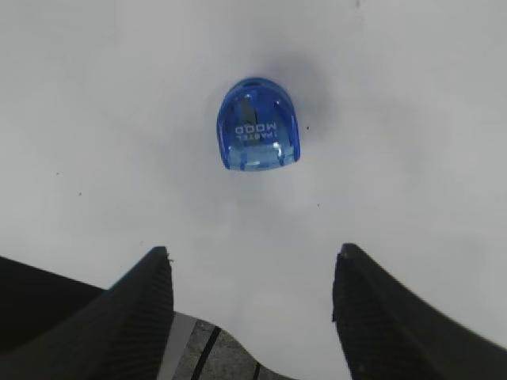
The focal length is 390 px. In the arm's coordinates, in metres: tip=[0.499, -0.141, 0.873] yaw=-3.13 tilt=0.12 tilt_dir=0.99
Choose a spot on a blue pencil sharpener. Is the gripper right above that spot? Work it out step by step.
Blue pencil sharpener: at (257, 134)
Spot straight below the gripper: (258, 159)
Error right in the picture ≈ -0.001 m
Error up in the picture ≈ 0.013 m
Picture right, in the arm's axes = (cos(yaw), sin(yaw)) = (cos(-3.13), sin(-3.13)) = (-1.000, -0.012)
Picture up, in the arm's axes = (-sin(yaw), cos(yaw)) = (0.012, -1.000)
Move = error right · picture right + error up · picture up = -0.001 · (-1.000, -0.012) + 0.013 · (0.012, -1.000) = (0.001, -0.013) m
New position = tip + move = (0.499, -0.141) + (0.001, -0.013) = (0.500, -0.154) m
Distance to move = √(0.001² + (-0.013)²) = 0.013 m
Lined up (within 0.02 m)? 0.013 < 0.02, so yes
